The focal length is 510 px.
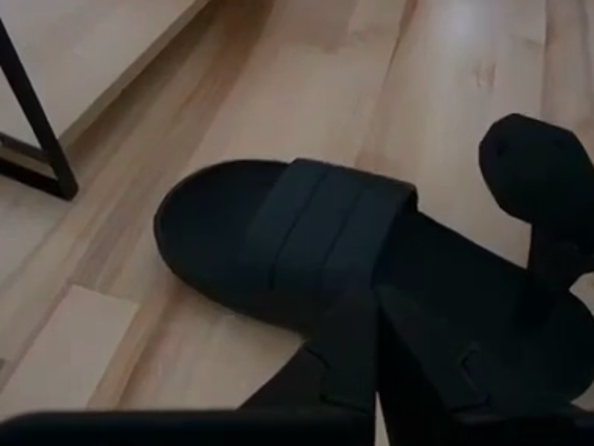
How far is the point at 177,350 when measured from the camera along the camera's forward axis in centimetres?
27.7

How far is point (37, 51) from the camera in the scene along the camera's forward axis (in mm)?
345

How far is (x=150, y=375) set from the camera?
268 mm

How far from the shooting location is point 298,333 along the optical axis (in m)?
0.284

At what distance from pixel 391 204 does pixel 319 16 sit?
27.4 cm

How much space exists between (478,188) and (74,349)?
0.279m

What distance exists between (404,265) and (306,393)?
0.742 ft

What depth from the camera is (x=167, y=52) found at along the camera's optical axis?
1.377ft

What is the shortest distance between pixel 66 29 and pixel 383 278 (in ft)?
0.913

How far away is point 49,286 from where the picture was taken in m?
0.293

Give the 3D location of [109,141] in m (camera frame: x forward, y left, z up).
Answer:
(0.359, 0.128, 0.056)

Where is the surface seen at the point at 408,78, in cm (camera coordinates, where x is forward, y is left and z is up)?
(43.0, -9.6, 12.3)

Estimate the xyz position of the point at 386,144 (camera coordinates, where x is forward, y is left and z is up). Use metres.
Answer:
(0.380, -0.068, 0.059)

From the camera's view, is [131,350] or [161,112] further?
[161,112]

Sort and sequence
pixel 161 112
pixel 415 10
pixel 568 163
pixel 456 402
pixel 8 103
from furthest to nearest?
pixel 415 10, pixel 161 112, pixel 8 103, pixel 568 163, pixel 456 402

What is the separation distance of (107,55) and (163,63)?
66mm

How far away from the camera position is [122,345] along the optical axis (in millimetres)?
276

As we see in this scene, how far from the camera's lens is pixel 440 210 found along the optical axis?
34.8 cm

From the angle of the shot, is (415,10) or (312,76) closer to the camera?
(312,76)

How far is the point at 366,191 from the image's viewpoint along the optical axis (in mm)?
265

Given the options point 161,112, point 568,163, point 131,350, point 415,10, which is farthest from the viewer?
point 415,10

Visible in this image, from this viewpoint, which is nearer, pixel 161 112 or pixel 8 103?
pixel 8 103

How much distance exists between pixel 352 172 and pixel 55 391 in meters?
0.190
